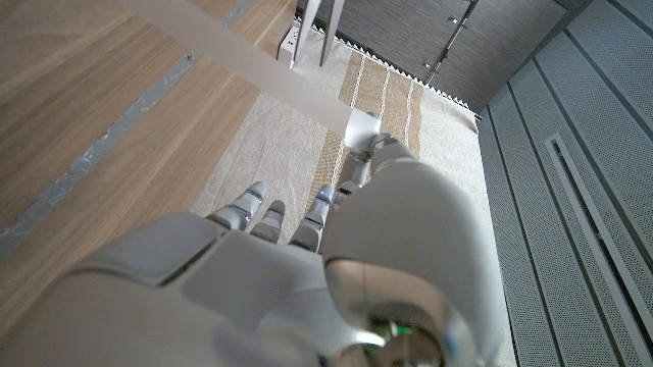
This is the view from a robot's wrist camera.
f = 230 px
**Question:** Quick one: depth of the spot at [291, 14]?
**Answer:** It's 73 centimeters away.

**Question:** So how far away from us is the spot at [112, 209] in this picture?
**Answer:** The depth is 26 centimeters.

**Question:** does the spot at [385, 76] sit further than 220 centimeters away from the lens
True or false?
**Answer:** false

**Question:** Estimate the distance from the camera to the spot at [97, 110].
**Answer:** Roughly 20 centimeters from the viewpoint.

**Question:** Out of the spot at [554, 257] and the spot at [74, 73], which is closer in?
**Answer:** the spot at [74, 73]

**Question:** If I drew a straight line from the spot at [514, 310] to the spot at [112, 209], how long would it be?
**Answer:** About 170 centimeters, straight-line.

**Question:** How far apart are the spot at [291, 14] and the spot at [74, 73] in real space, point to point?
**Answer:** I get 72 centimeters.

